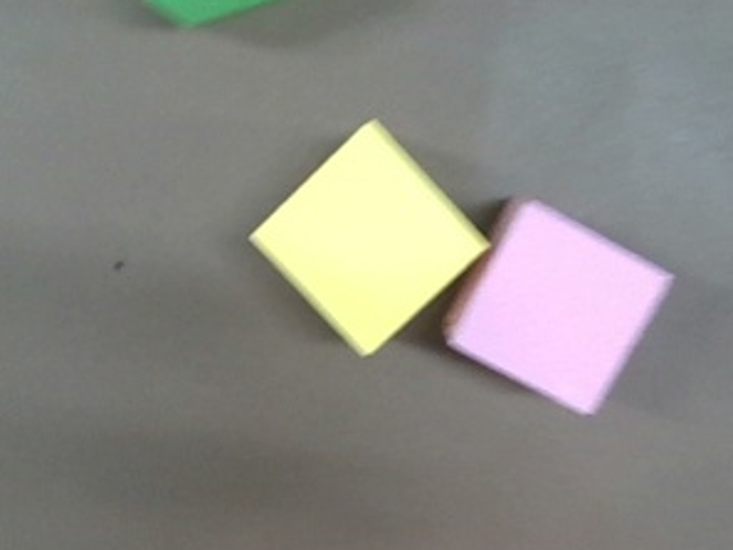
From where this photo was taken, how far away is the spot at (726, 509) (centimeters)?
Roughly 40.8 cm from the viewpoint.
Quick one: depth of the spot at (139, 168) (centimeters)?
Approximately 41.6 cm.
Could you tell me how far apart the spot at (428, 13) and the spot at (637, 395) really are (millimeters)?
About 184 mm, straight-line.
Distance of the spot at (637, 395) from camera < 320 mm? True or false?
false
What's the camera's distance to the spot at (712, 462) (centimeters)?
About 40.7 cm from the camera.
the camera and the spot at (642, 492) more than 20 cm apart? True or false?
true
